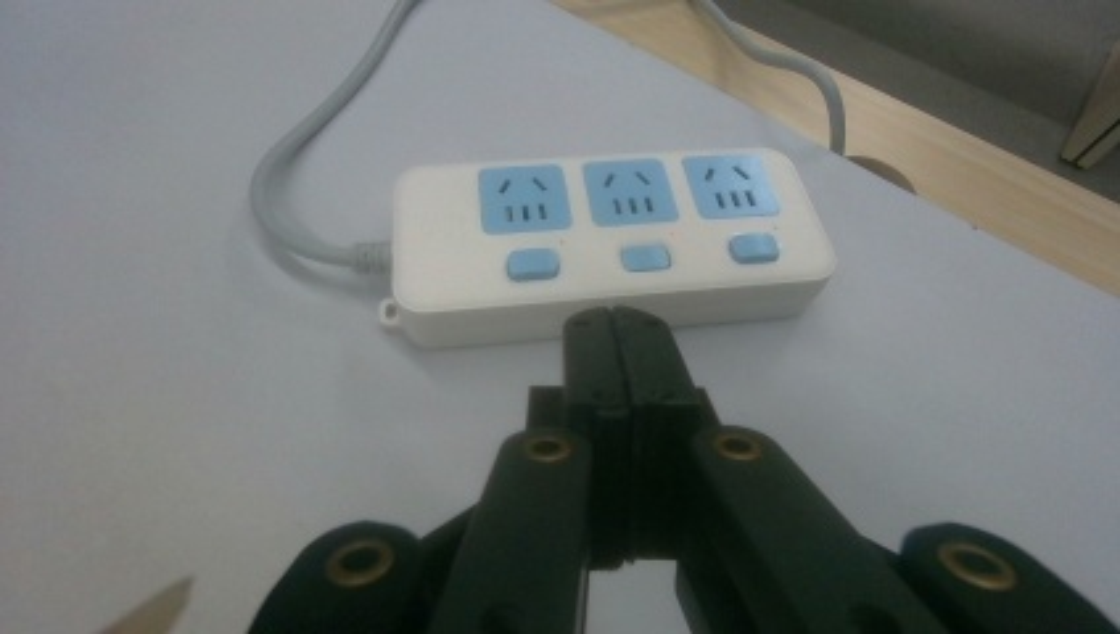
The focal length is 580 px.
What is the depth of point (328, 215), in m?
0.254
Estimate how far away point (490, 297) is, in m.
0.200
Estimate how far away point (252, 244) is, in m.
0.244
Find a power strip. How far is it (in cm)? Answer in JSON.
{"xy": [677, 233], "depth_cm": 21.9}
